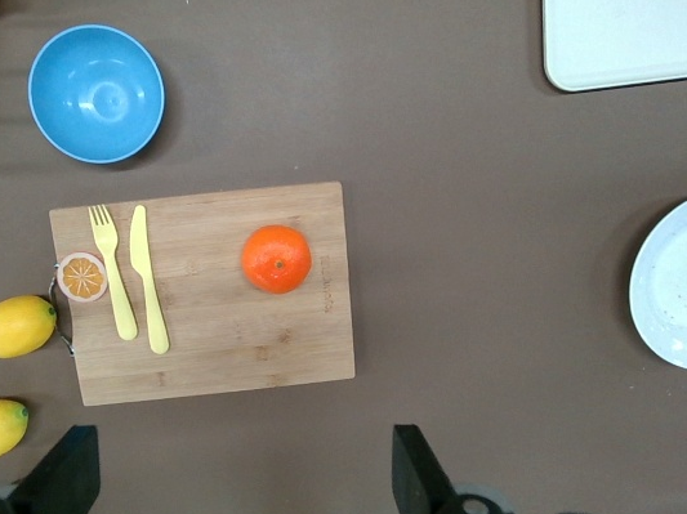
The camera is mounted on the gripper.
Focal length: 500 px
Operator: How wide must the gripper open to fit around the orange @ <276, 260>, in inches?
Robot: 2.9 in
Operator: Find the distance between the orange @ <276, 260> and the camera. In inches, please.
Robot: 20.5 in
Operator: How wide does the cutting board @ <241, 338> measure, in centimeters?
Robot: 32.2 cm
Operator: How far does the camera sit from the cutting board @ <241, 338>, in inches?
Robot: 23.3 in
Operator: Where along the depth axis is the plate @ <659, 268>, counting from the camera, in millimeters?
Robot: 608 mm
